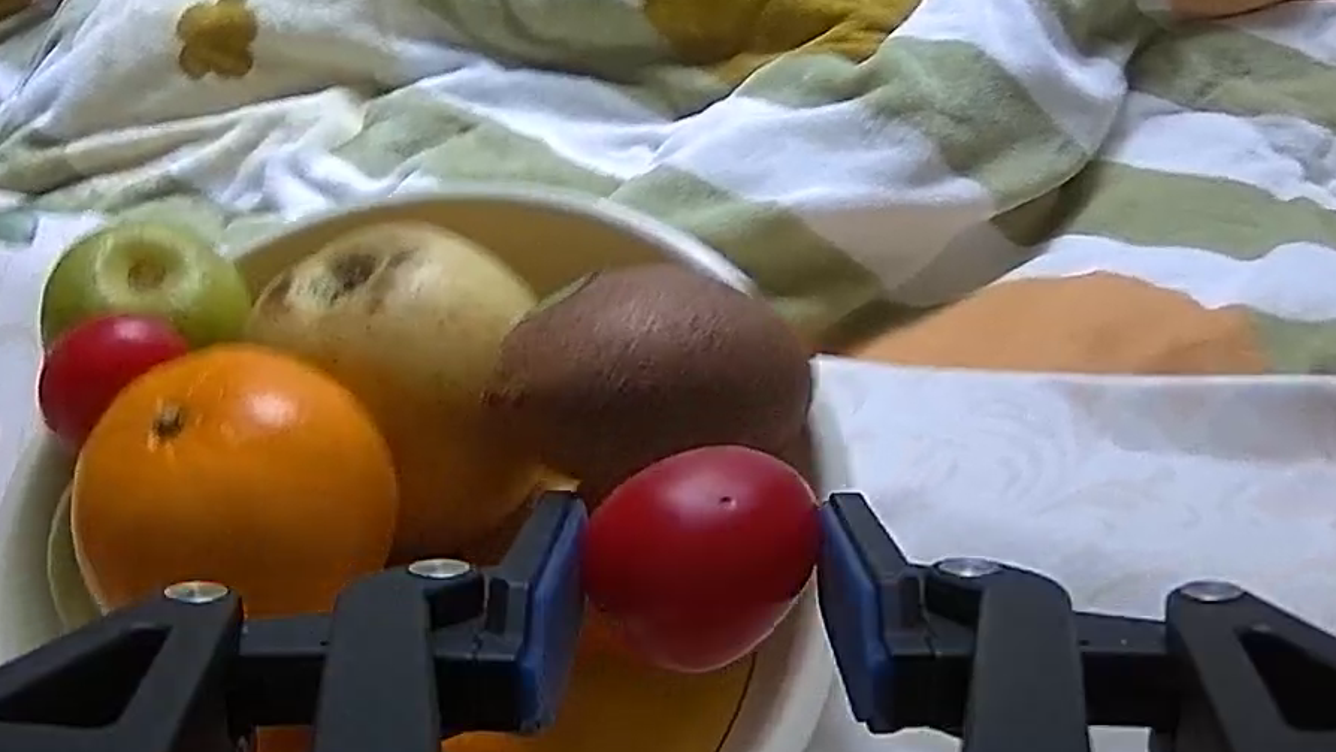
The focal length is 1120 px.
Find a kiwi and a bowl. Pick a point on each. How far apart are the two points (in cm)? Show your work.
Kiwi: at (623, 371), depth ≈ 18.6 cm
Bowl: at (641, 743), depth ≈ 19.7 cm
Offset across the image ≈ 7.3 cm
Depth offset = 19.7 − 18.6 = 1.1 cm
Total distance = √(offset across the image² + depth offset²) = √(7.3² + 1.1²) = 7.4 cm
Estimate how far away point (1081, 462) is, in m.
0.239
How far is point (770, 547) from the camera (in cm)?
12.9
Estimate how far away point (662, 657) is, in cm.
13.1
